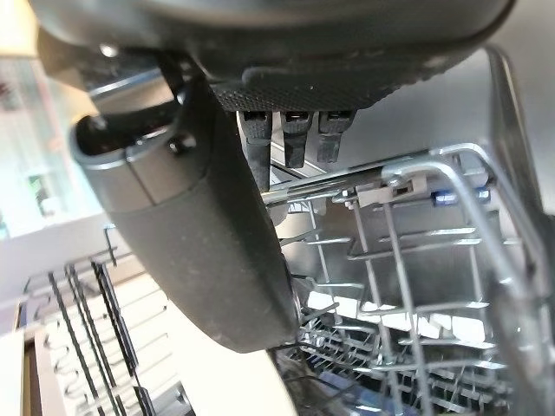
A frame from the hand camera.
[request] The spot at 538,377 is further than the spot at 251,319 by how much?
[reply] about 85 mm
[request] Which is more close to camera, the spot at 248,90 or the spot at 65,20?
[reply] the spot at 65,20
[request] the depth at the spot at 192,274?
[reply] about 62 mm
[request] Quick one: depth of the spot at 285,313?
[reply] about 82 mm
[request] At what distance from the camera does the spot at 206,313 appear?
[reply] about 72 mm
